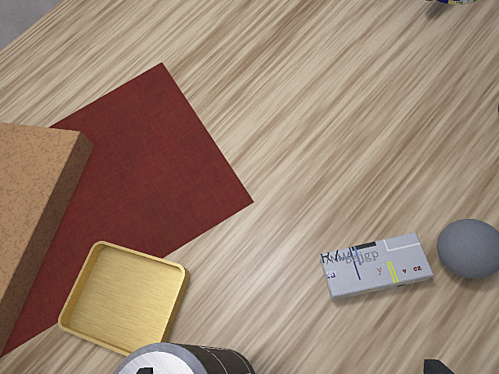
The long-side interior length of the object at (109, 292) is 9.0 centimetres.
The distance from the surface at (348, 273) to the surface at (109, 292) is 20.5 centimetres.
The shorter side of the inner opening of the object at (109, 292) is 7.4 centimetres.
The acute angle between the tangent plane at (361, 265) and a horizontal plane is 0°.
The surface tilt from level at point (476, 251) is 23°.
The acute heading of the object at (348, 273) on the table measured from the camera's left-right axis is 11°.
